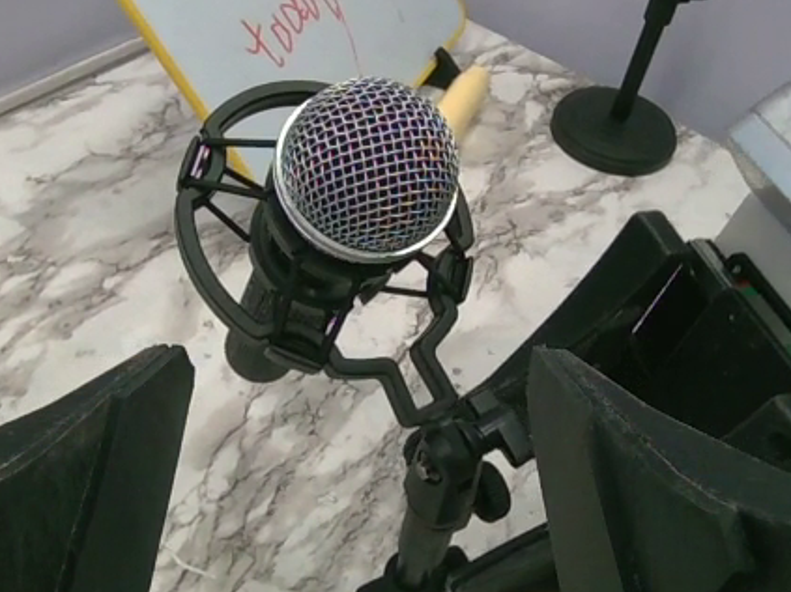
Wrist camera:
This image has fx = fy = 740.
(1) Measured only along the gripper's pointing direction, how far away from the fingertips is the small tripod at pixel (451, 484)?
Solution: about 1.4 cm
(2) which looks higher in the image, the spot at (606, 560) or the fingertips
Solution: the fingertips
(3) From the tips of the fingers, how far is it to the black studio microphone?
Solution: about 5.7 cm
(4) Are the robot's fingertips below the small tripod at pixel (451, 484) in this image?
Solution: no
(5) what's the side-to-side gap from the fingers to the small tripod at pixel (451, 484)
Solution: right 2.6 cm
